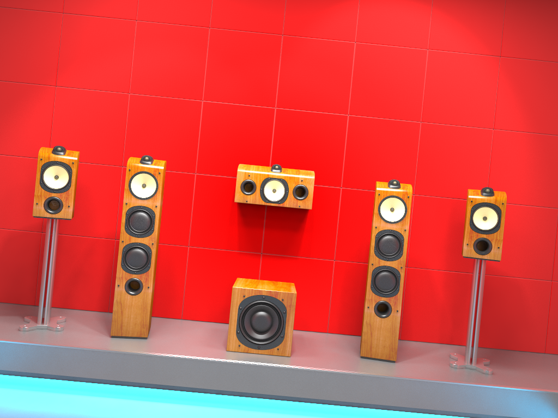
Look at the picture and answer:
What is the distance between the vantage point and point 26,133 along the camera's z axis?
3279 mm

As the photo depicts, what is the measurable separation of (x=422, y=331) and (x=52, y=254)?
242cm

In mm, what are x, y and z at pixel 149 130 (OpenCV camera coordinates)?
(-884, -532, 3287)

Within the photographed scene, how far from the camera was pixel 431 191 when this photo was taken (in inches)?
130

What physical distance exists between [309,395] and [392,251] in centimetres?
92

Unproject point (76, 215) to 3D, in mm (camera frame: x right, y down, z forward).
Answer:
(-1379, 43, 3284)

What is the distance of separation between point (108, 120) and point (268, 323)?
1.77 meters

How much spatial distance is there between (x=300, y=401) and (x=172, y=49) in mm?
2401

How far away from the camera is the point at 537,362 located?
3.06 metres

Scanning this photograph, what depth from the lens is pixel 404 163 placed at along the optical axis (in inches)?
130

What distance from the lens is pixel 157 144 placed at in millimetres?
3288

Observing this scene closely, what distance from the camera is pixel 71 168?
9.76 ft

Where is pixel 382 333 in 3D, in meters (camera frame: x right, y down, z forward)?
(0.60, 0.72, 2.78)

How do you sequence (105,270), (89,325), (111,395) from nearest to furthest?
(111,395) < (89,325) < (105,270)

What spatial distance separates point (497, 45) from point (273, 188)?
183 cm

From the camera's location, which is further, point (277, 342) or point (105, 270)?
point (105, 270)

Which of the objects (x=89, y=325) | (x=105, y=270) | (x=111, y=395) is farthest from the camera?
(x=105, y=270)

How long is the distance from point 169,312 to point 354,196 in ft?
4.89

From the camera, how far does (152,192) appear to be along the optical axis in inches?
108

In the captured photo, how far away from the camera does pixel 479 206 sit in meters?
2.77

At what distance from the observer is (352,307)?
3.30m

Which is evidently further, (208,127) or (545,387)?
(208,127)

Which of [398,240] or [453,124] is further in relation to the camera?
[453,124]
